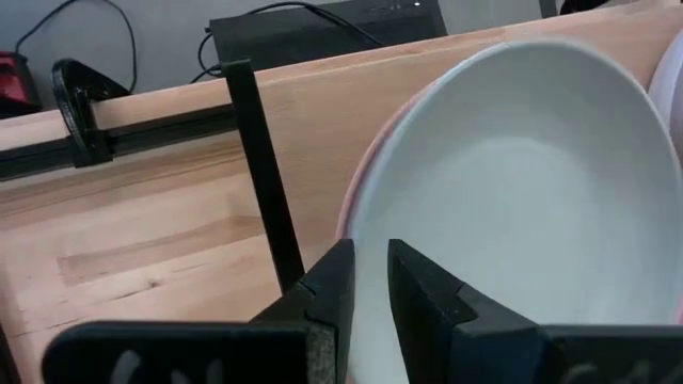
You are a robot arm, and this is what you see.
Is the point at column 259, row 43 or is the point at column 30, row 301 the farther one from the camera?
In this photo, of the point at column 259, row 43 and the point at column 30, row 301, the more distant one is the point at column 259, row 43.
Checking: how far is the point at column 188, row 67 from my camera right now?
The point at column 188, row 67 sits 1.081m from the camera.
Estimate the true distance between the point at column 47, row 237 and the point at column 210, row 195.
The point at column 210, row 195 lies at a distance from the point at column 47, row 237 of about 0.131m.
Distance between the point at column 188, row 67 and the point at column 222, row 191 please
The estimated distance from the point at column 222, row 191 to the point at column 188, row 67 is 0.956m.
